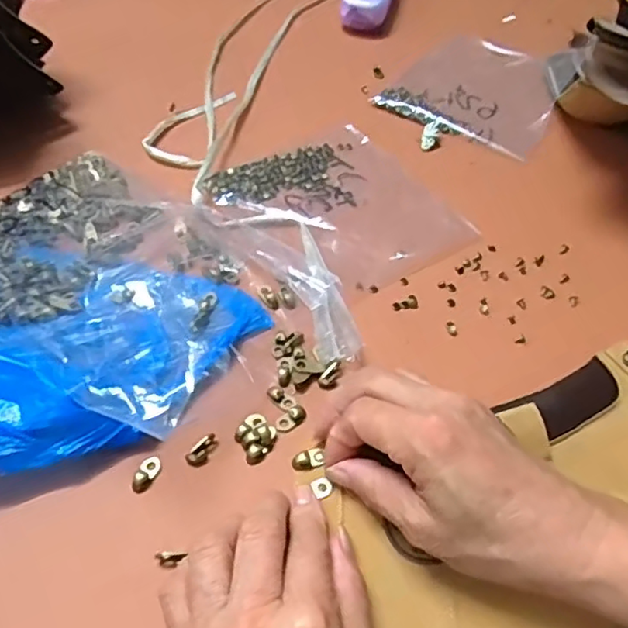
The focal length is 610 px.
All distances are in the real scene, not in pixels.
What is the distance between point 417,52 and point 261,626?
53.3 centimetres

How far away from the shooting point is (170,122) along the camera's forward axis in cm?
48.9

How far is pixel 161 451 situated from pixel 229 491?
0.132ft

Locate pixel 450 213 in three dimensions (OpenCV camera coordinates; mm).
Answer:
(98, -72, 436)

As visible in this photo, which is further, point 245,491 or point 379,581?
point 245,491

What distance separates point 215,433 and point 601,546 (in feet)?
0.60

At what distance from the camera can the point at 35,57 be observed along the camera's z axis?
47.0cm

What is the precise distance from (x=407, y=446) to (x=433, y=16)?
53.3cm

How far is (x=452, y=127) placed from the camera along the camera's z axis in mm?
503

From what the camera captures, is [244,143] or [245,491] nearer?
[245,491]

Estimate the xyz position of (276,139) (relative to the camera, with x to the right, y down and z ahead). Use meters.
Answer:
(-0.030, -0.141, 0.489)

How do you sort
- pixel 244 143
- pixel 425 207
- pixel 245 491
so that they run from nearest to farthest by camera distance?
pixel 245 491 < pixel 425 207 < pixel 244 143

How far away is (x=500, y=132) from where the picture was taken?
505 millimetres

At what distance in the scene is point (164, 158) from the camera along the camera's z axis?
1.513ft

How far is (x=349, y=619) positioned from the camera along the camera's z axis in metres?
0.24

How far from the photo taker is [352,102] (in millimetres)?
526

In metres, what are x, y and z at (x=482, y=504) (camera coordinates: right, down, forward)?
(0.066, 0.075, 0.238)

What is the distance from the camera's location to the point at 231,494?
30.3 cm

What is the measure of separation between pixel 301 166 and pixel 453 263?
5.60 inches

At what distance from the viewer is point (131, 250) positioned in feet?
1.32

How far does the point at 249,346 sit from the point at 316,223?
0.11 metres

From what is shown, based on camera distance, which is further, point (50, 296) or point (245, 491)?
point (50, 296)

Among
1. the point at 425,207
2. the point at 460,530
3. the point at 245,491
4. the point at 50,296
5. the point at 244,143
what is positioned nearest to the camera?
the point at 460,530
